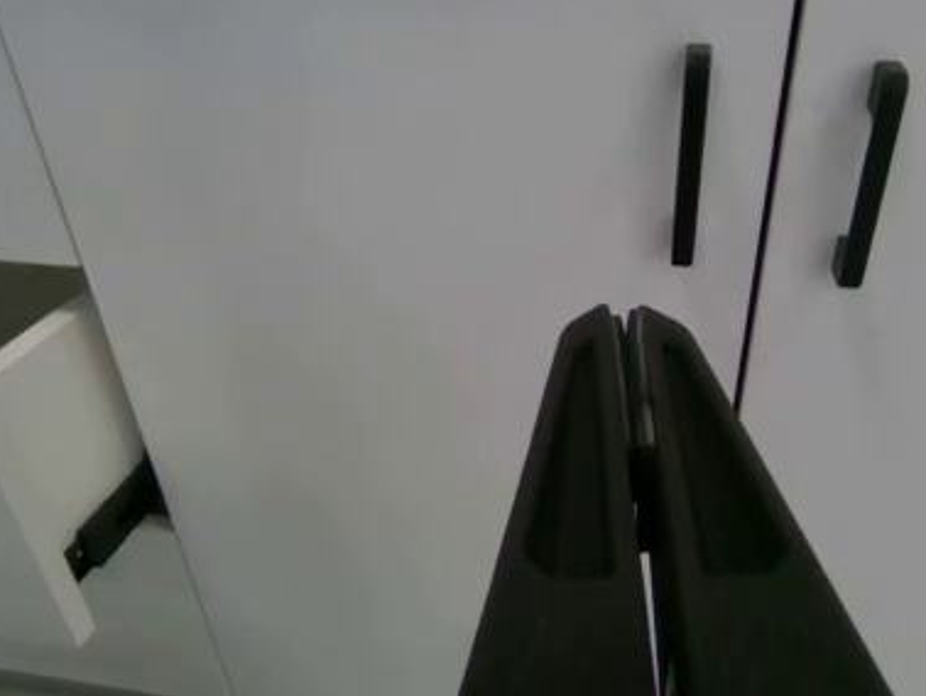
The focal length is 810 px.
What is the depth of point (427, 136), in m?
0.42
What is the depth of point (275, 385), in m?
0.52
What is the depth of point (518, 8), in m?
0.38
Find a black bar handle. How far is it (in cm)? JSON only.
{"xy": [892, 82], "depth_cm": 36.3}
